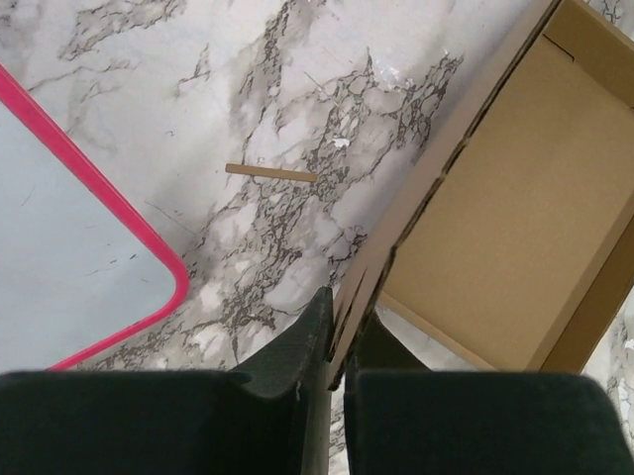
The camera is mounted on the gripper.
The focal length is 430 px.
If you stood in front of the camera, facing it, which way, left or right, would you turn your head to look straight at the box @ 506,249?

Left.

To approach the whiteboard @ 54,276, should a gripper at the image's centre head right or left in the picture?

Left.

